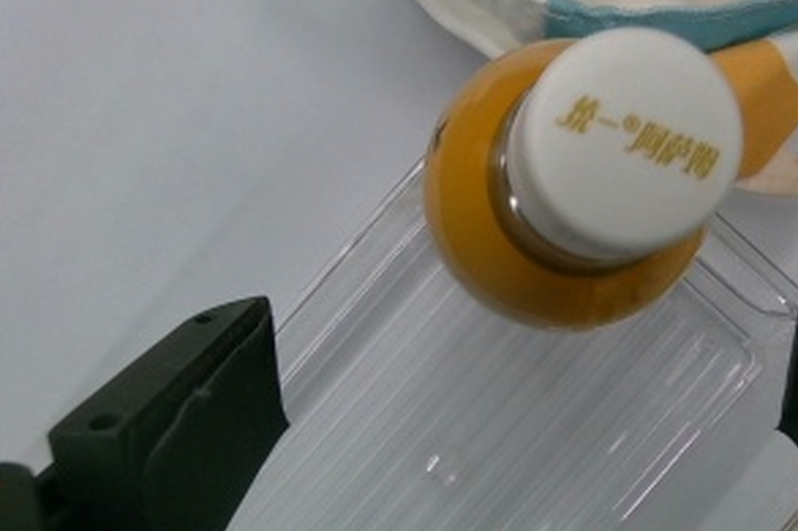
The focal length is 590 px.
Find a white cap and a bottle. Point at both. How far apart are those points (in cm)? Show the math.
White cap: at (625, 142), depth ≈ 7.7 cm
Bottle: at (584, 156), depth ≈ 7.7 cm
Difference across the image ≈ 0.6 cm
Depth difference = 7.7 - 7.7 = 0.0 cm
Distance = √(difference across the image² + depth difference²) = √(0.6² + 0.0²) = 0.6 cm
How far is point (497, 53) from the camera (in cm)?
18.7
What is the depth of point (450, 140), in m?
0.11
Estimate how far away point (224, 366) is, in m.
0.08
